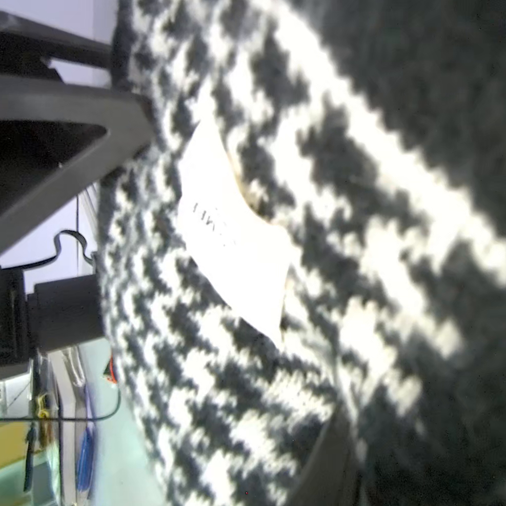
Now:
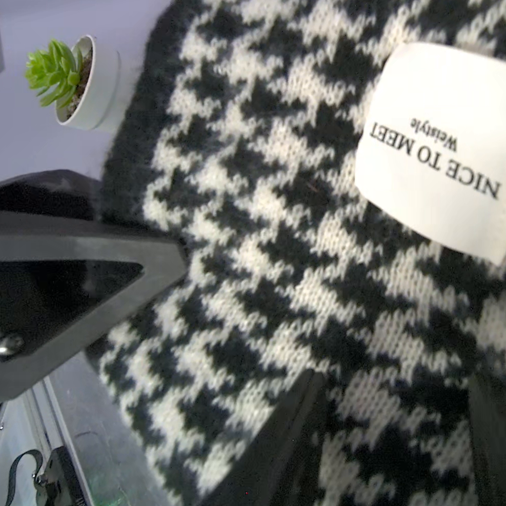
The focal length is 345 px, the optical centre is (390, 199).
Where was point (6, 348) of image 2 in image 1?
moved
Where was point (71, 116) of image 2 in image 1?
out of view
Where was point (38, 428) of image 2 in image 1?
[92, 221]
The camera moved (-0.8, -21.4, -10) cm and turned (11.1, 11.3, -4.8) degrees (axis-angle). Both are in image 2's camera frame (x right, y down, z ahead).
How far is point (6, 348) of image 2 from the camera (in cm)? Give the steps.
In image 1: it moved, so can't triangulate
Estimated depth ≈ 11.0 cm
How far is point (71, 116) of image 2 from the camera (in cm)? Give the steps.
In image 1: out of view, so can't triangulate
Estimated depth ≈ 32.4 cm
